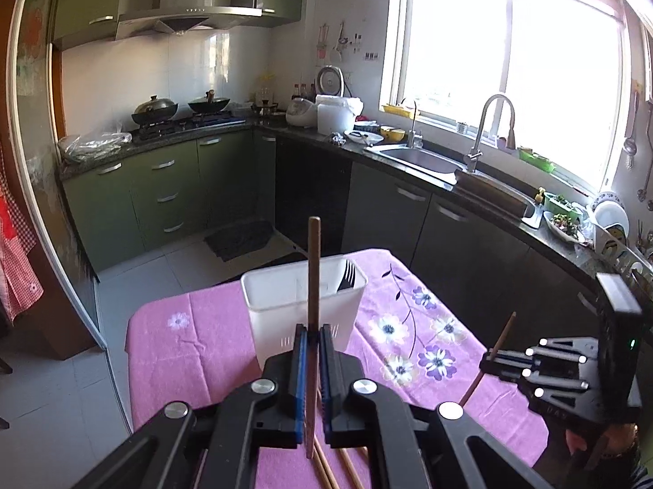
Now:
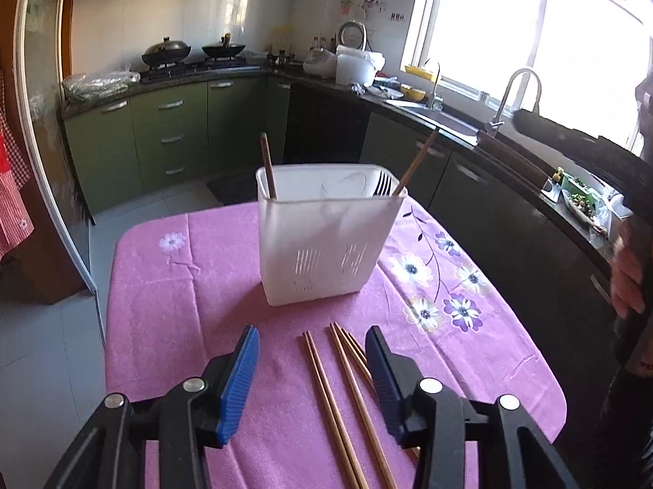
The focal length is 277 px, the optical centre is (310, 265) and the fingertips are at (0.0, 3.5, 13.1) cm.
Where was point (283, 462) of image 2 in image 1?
out of view
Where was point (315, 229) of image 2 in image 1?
[292, 323]
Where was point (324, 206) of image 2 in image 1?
[297, 307]
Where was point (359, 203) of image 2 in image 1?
[326, 300]
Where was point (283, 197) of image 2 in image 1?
[262, 305]
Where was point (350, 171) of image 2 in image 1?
[319, 266]
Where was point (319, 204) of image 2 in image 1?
[292, 306]
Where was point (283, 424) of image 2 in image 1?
[281, 470]
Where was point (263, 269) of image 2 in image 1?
[255, 348]
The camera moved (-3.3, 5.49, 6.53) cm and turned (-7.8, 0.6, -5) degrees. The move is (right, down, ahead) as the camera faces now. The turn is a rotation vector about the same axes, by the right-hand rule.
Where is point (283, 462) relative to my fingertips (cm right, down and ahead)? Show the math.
Match in image 1: out of view, so can't triangulate
Depth by eye: about 21.3 cm
Right of the camera: about -2.7 cm
Down from the camera: about 18.8 cm
From the fingertips = (right, down, depth) - fingertips = (-2.7, 18.8, 21.3) - (0.0, 3.5, 13.1) = (-2.7, 15.3, 8.2) cm
Is that point where the fingertips would close? no
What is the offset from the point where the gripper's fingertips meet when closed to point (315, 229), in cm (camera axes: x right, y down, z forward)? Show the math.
Match in image 1: (292, 323)
Lens distortion: small
With the camera's turn undone = (292, 323) rotated by (7.8, -0.6, 5) degrees = (286, 283)
Shift in y = 283 - 229 = 54 px
Pixels from centre = 283 - 265 = 18 px
Depth = (focal length * move down - pixels from centre * move ahead) / shift = (277 * 5.49 - 18 * 6.53) / 54 = (1520.73 - 117.54) / 54 = 1403.19 / 54 = 26.0 cm
Right of the camera = (x - centre x) * depth / focal length = (315 - 310) * 26.0 / 277 = 0.5 cm
Down from the camera = (y - centre y) * depth / focal length = (229 - 265) * 26.0 / 277 = -3.4 cm
From the fingertips = (right, down, depth) - fingertips = (0.5, -3.4, 26.0) - (0.0, 3.5, 13.1) = (0.5, -6.9, 12.9) cm
Is that point where the fingertips would close? no
